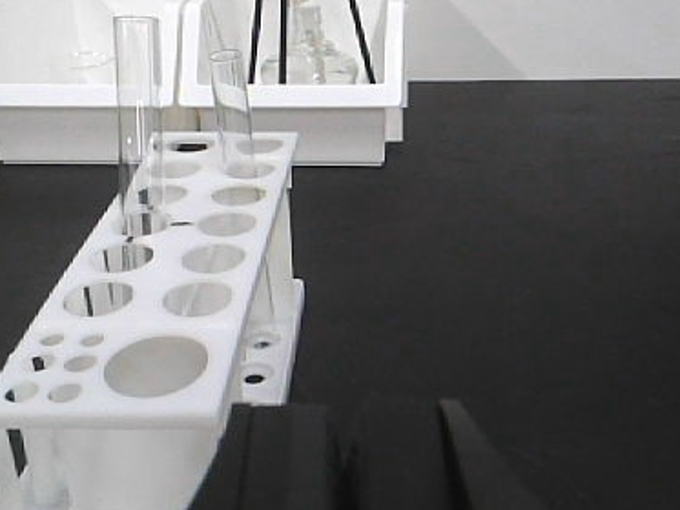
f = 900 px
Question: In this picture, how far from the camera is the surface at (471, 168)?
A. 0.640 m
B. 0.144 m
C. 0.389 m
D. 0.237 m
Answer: A

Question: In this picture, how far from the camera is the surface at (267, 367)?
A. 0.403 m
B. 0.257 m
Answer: A

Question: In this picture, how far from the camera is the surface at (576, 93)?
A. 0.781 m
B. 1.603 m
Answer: A

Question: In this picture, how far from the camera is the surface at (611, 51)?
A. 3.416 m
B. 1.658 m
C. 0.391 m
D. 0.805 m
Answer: D

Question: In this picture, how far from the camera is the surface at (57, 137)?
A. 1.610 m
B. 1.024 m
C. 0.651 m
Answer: C

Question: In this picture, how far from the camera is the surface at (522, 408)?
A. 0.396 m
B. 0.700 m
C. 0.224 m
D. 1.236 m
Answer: A

